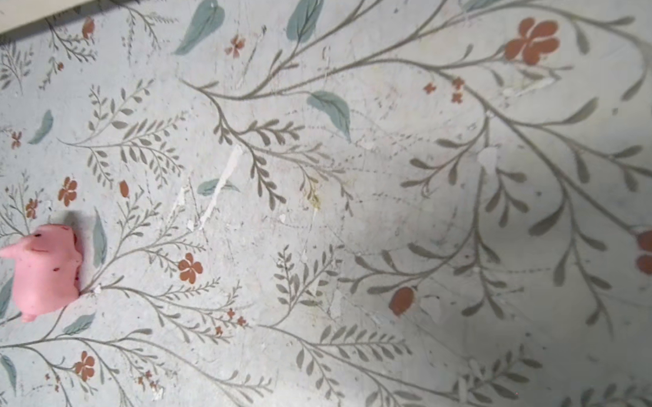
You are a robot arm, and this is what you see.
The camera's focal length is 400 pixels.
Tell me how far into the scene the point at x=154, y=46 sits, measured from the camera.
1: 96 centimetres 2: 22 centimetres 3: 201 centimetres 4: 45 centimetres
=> 2: 22 centimetres
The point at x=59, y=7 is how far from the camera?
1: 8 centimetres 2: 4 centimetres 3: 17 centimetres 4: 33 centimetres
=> 3: 17 centimetres
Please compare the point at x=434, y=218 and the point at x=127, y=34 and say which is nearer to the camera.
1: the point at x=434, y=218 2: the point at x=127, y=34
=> 1: the point at x=434, y=218
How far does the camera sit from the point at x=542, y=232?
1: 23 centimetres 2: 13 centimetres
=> 2: 13 centimetres
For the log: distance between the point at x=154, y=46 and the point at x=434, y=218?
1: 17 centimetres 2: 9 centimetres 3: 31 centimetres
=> 1: 17 centimetres
